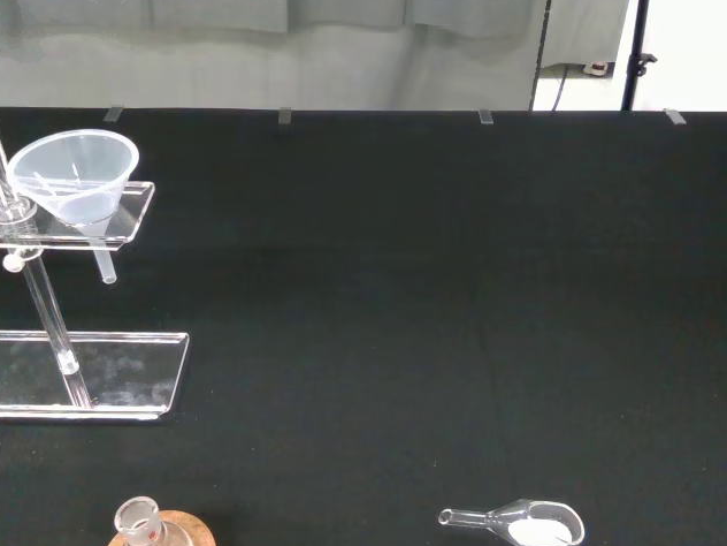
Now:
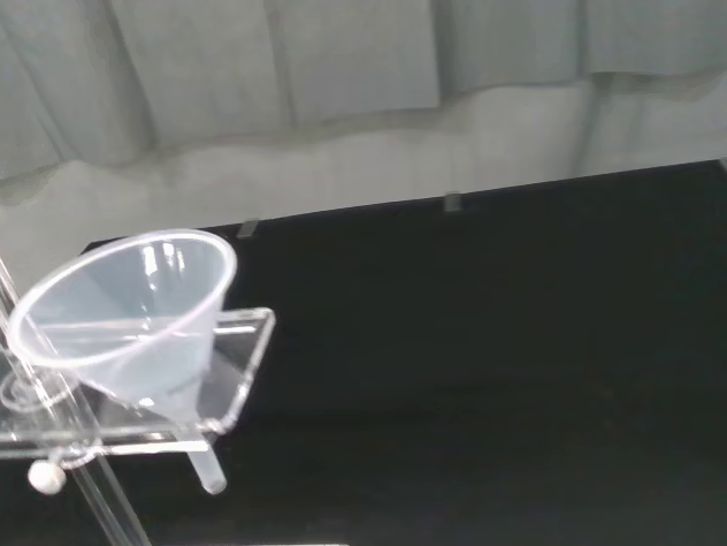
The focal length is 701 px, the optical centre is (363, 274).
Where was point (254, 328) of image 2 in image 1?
[142, 193]
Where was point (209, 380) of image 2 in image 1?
[116, 218]
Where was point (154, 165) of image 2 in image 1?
[23, 40]
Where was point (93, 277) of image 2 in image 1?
[43, 150]
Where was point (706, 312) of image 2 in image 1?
[435, 218]
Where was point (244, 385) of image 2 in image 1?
[138, 222]
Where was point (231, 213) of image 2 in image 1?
[93, 95]
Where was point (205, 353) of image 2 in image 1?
[115, 203]
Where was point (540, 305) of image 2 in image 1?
[334, 203]
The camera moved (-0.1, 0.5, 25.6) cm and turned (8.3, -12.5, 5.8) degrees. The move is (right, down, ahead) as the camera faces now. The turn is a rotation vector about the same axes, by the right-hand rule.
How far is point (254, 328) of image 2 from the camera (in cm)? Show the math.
Match in image 1: (142, 193)
Lens distortion: small
With the camera's turn undone = (142, 193) rotated by (-8.3, 12.5, -5.8) degrees = (301, 311)
Parallax in x = 301 - 254 = 47 px
Pixels from centre = 301 - 363 = -62 px
Depth = (focal length × move right - pixels from centre × move ahead) / parallax = (701 × (-0.1) - (-62) × 25.6) / 47 = (-70.1 - (-1587.2)) / 47 = 1517.1 / 47 = 32.3 cm
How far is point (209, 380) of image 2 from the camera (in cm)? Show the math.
Match in image 1: (116, 218)
Lens distortion: small
With the camera's turn undone = (116, 218) rotated by (-8.3, 12.5, -5.8) degrees = (279, 337)
Parallax in x = 279 - 209 = 70 px
Pixels from centre = 279 - 363 = -84 px
Depth = (focal length × move right - pixels from centre × move ahead) / parallax = (701 × (-0.1) - (-84) × 25.6) / 70 = (-70.1 - (-2150.4)) / 70 = 2080.3 / 70 = 29.7 cm
